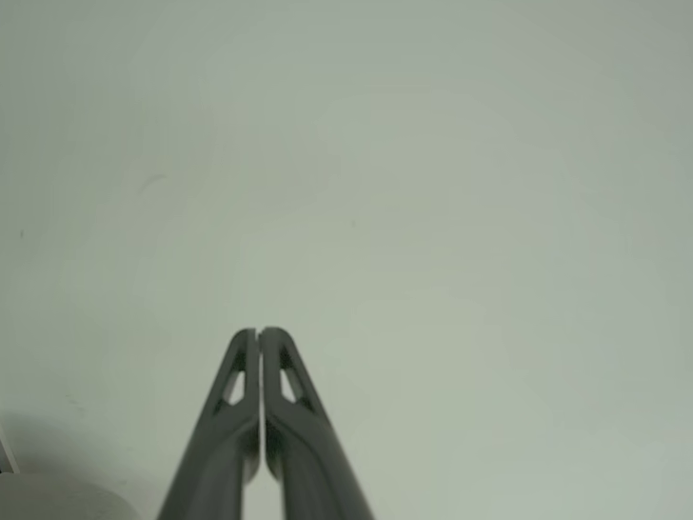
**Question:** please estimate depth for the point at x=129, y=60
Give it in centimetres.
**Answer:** ~46.4 centimetres

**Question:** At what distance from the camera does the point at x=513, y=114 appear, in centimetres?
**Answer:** ~56.0 centimetres

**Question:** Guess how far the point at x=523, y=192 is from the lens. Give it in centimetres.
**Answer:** ~60.3 centimetres

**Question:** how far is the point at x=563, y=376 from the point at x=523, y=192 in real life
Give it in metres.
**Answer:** ~0.311 metres

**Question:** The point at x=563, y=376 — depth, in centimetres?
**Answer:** ~74.6 centimetres

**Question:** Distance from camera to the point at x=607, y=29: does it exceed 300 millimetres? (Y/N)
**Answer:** Y

